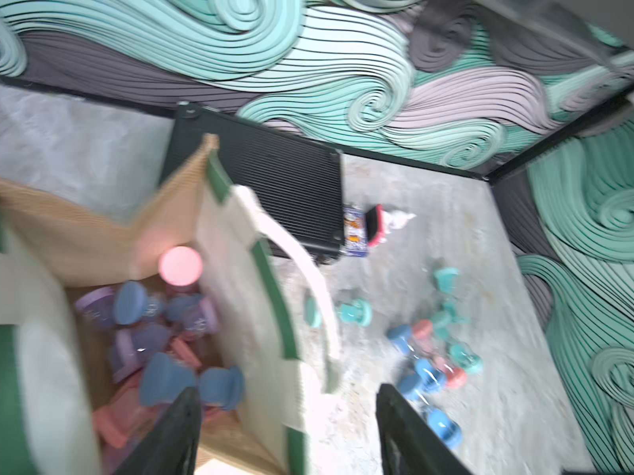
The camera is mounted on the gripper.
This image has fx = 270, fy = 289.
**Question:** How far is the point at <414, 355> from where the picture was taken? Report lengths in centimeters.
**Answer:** Measured from the camera, the point at <414, 355> is 50.0 cm away.

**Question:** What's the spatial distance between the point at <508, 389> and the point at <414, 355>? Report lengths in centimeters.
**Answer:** Taking depth into account, the point at <508, 389> and the point at <414, 355> are 23.1 cm apart.

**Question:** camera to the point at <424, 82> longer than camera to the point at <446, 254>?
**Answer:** no

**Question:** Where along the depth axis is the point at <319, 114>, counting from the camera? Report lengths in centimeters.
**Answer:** From the look of it, the point at <319, 114> is 56.5 cm from the camera.

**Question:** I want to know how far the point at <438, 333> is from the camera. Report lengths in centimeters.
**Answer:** The point at <438, 333> lies at roughly 53.1 cm from the camera.

